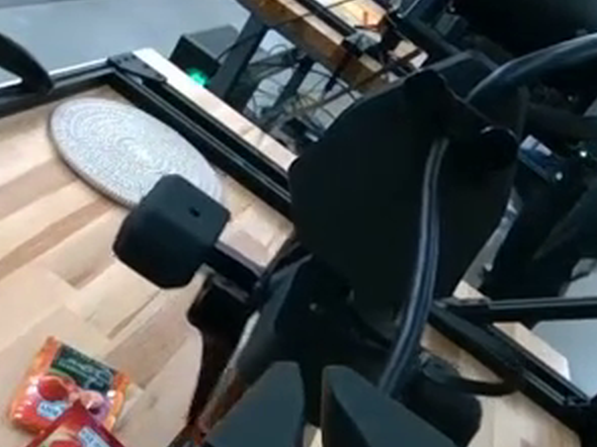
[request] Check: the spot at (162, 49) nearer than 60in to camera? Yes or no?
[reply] no
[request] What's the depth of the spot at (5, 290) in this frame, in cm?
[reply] 46.4cm
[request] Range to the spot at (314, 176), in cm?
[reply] 20.2cm
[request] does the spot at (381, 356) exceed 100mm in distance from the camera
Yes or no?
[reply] yes
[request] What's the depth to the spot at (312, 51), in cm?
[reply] 184.6cm
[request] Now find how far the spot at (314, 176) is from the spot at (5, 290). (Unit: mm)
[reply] 347mm
